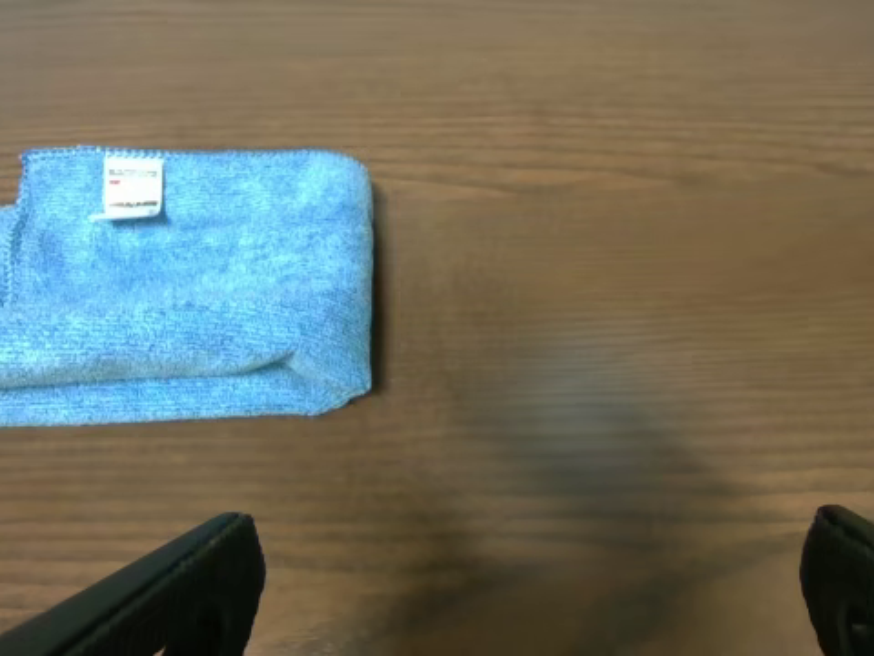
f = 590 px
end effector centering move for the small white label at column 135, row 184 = Left 16.1 centimeters, up 1.8 centimeters.
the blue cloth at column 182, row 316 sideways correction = Left 12.0 centimeters.
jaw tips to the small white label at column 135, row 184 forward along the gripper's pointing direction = 17.5 centimeters.
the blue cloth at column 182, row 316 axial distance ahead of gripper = 11.8 centimeters.
